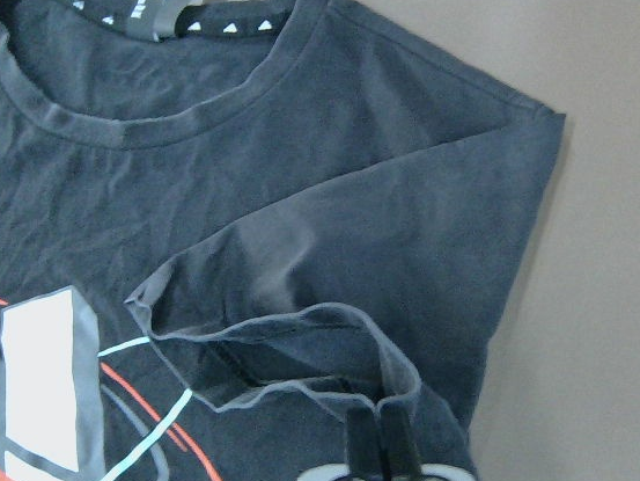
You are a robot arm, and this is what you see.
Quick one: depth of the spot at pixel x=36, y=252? 0.290 m
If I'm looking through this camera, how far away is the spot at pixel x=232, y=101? 0.296 m
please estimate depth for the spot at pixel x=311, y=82 0.295 m
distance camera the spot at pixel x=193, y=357 0.246 m
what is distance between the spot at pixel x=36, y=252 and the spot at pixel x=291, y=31 0.182 m
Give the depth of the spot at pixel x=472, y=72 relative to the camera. 0.281 m
